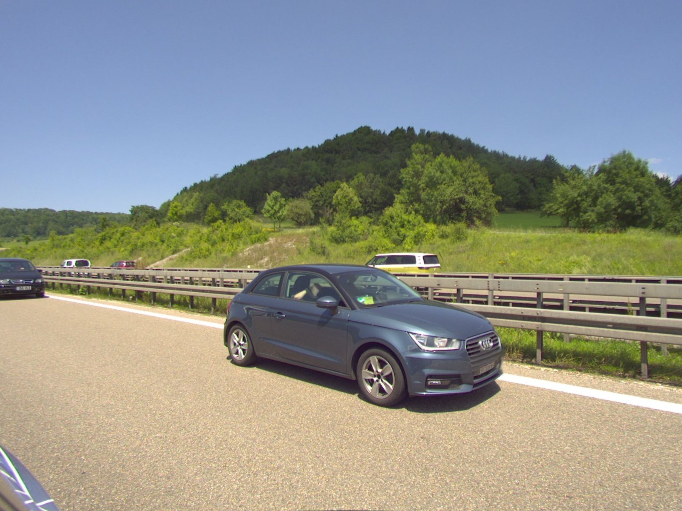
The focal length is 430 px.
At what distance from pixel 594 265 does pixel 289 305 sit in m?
25.6

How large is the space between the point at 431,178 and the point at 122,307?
48.6m

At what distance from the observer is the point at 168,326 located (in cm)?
971

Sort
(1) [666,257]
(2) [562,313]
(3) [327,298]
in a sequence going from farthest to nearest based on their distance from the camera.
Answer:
(1) [666,257], (2) [562,313], (3) [327,298]

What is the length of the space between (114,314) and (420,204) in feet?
190

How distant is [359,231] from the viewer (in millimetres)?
45778

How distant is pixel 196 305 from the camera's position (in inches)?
559

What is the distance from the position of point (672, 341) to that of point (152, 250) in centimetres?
7414

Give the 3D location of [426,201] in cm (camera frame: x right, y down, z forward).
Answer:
(1181, -723, 5824)

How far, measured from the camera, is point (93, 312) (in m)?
12.6

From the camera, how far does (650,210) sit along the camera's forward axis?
45.7 metres

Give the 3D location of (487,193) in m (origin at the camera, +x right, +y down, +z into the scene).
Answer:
(19.06, -7.79, 54.90)

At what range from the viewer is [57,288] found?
24.7m

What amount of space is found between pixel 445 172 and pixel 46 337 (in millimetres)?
53886

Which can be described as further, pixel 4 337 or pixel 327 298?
pixel 4 337

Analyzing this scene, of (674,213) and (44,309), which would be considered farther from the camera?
(674,213)

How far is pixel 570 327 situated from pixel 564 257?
80.4 ft

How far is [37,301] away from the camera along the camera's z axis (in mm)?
16817

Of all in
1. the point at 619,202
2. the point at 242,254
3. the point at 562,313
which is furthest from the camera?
the point at 242,254

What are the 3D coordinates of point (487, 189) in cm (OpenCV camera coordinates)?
(1892, -826, 5446)

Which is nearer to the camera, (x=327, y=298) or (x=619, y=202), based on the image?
(x=327, y=298)

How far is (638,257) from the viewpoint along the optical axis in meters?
24.7

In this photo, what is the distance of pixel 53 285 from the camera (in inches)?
925
